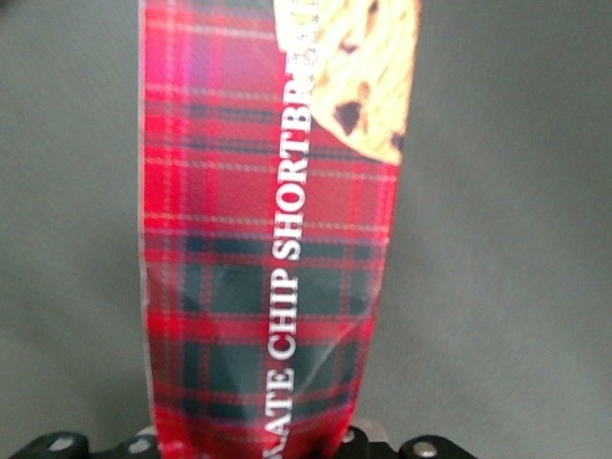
Point x=224, y=287 lies at a distance from the red tartan box at x=274, y=246 of about 1.1cm.
Point x=299, y=375 lies at a distance from point x=281, y=123 of about 4.3cm.
Point x=292, y=103 lies at a distance from point x=192, y=235 of about 2.6cm.
Point x=416, y=21 lies at a distance from point x=1, y=67 of about 16.2cm.
